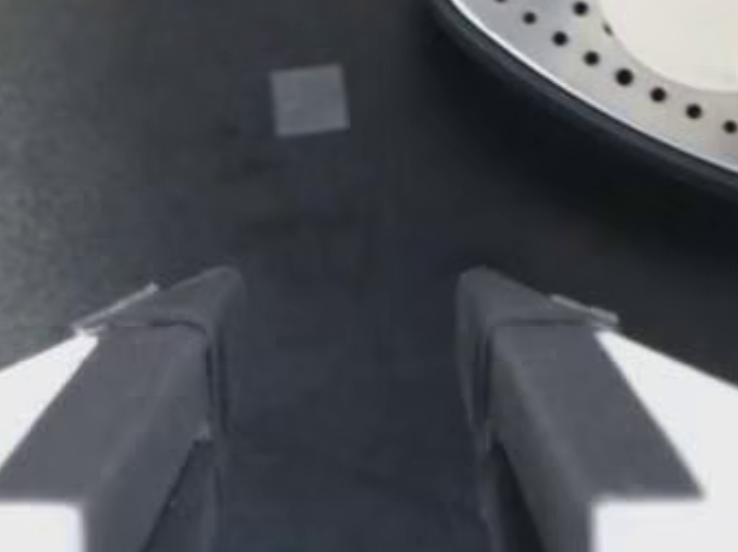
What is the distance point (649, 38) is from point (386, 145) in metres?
0.078

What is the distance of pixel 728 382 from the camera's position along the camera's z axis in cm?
34.1

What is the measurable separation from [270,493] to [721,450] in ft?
0.877

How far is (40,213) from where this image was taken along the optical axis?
363 millimetres

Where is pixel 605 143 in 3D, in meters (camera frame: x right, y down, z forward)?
(0.057, -0.032, 0.339)

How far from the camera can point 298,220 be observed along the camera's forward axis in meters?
0.360

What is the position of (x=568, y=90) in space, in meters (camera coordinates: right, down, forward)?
(0.047, -0.044, 0.333)

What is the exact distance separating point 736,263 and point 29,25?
0.651 feet

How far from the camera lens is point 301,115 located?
1.211 ft

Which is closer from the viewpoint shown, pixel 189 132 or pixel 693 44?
pixel 693 44

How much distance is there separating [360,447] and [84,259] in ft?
0.285

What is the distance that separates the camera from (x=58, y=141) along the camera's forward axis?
370 mm

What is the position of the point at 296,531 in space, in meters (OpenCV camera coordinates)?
(-0.017, 0.061, 0.334)

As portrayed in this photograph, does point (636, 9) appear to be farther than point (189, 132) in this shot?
No

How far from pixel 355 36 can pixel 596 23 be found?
0.070m

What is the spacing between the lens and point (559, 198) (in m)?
0.358

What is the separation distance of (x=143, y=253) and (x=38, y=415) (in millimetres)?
278

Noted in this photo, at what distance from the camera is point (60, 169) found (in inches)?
14.46

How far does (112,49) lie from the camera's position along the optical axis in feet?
1.241

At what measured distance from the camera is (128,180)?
0.365 metres
